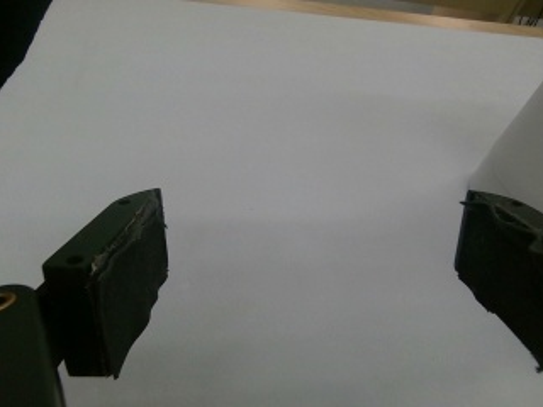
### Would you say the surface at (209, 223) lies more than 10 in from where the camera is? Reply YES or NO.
NO.

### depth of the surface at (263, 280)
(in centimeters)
Close to 15.2 cm.

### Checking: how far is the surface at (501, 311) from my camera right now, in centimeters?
Somewhere near 8.1 cm.

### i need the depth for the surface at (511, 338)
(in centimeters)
Around 14.9 cm.

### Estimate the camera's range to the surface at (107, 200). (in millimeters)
That's 166 mm.

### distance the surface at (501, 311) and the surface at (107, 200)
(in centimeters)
About 15.3 cm apart.

